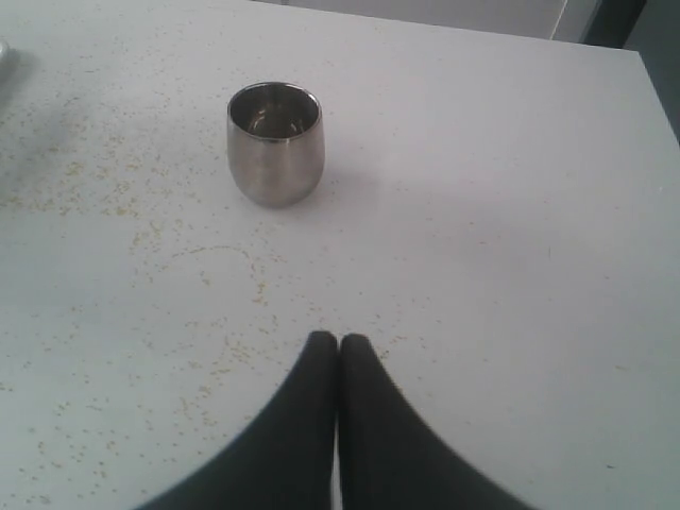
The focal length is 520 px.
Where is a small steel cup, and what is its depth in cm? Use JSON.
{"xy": [274, 126], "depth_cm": 40.6}
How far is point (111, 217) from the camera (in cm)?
39.9
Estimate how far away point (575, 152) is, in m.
0.476
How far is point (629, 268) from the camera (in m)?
0.395
